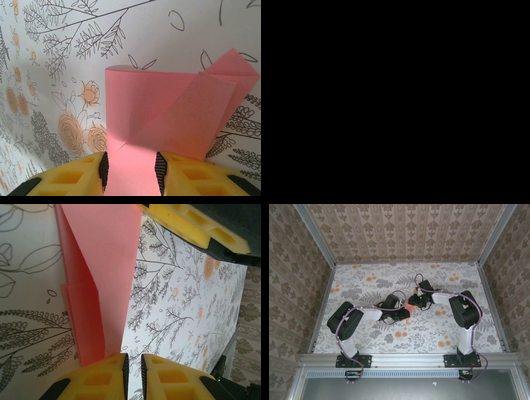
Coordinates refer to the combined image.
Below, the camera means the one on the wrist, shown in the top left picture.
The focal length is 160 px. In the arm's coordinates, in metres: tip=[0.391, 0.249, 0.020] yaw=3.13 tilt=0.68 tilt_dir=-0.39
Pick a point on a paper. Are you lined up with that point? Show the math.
Paper: at (163, 110)
Where the gripper would land, going straight down: (140, 153)
Offset right in the picture ≈ 0.015 m
Offset up in the picture ≈ 0.030 m
Picture right, in the arm's axes = (cos(yaw), sin(yaw)) = (cos(3.13), sin(3.13)) = (-1.000, 0.012)
Picture up, in the arm's axes = (-sin(yaw), cos(yaw)) = (-0.012, -1.000)
Move = offset right · picture right + offset up · picture up = 0.015 · (-1.000, 0.012) + 0.030 · (-0.012, -1.000) = (-0.015, -0.030) m
Target = tip + move = (0.391, 0.249) + (-0.015, -0.030) = (0.376, 0.219) m
Distance to move = √((-0.015)² + (-0.030)²) = 0.034 m
Lined up (within 0.02 m)? 0.034 ≥ 0.02, so no
